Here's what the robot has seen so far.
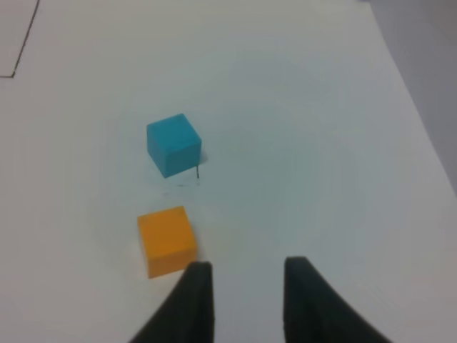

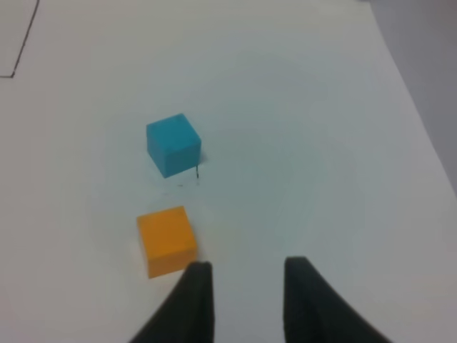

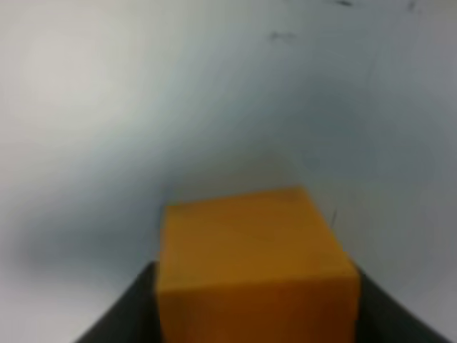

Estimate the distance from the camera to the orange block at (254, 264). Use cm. about 9.3 cm
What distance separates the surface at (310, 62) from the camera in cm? about 10.9 cm
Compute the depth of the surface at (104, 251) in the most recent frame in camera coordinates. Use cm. about 12.2 cm
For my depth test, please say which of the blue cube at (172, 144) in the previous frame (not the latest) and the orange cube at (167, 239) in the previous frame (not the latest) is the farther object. the blue cube
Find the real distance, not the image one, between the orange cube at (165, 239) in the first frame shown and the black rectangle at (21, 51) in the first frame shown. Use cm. about 33.7 cm
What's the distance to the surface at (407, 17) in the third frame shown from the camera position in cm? about 10.7 cm
